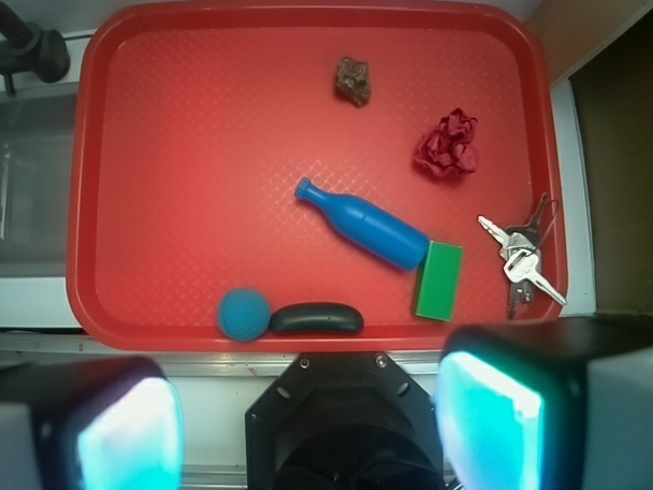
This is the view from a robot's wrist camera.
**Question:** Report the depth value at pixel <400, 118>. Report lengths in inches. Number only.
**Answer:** 12.0

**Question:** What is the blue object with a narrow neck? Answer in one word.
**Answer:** Bottle

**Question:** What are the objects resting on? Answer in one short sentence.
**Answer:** They are resting on a red tray with a raised rim.

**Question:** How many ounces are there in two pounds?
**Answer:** 32 ounces

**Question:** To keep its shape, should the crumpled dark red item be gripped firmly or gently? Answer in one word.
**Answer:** Gently

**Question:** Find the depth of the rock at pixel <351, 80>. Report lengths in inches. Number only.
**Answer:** 11.0

